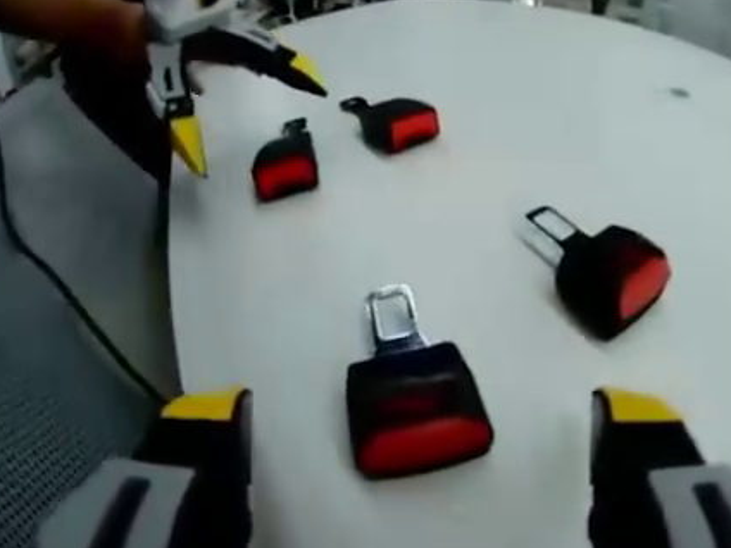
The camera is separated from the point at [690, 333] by 12.9 centimetres.
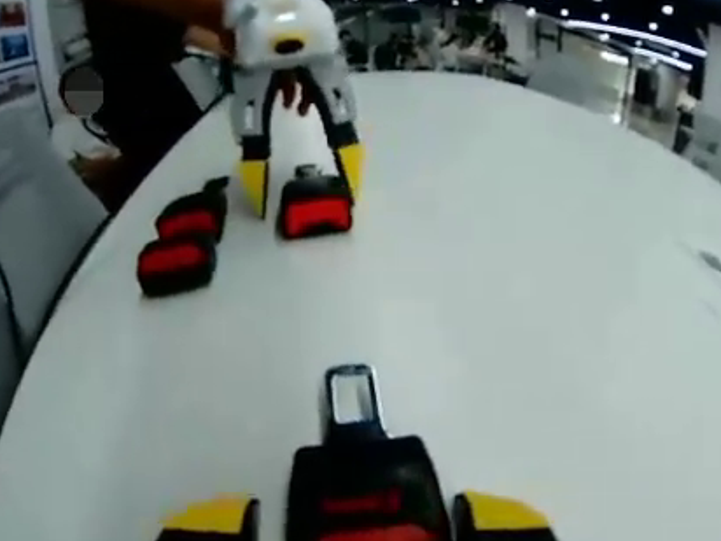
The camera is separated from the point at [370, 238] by 26.6 centimetres.
